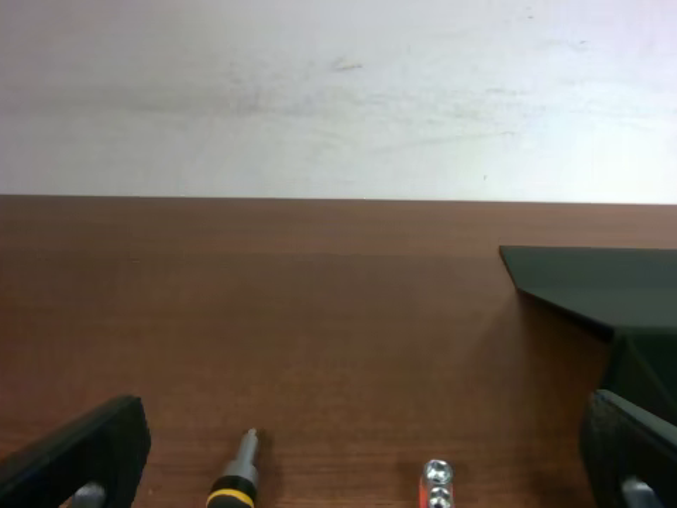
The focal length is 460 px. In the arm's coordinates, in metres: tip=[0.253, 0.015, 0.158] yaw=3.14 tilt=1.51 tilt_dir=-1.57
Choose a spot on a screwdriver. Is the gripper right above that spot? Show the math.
Screwdriver: at (239, 477)
Going straight down, the gripper lands: below the picture
Error right in the picture: about -0.066 m
Error up in the picture: about 0.088 m
Picture right, in the arm's axes = (cos(yaw), sin(yaw)) = (cos(3.14), sin(3.14)) = (-1.000, 0.002)
Picture up, in the arm's axes = (-sin(yaw), cos(yaw)) = (-0.002, -1.000)
Move = error right * picture right + error up * picture up = -0.066 * (-1.000, 0.002) + 0.088 * (-0.002, -1.000) = (0.066, -0.088) m
Goal = tip + move = (0.253, 0.015) + (0.066, -0.088) = (0.319, -0.073) m
Length of the move = sqrt(0.066^2 + (-0.088)^2) = 0.110 m
Lined up (within 0.02 m)? 0.110 >= 0.02, so no
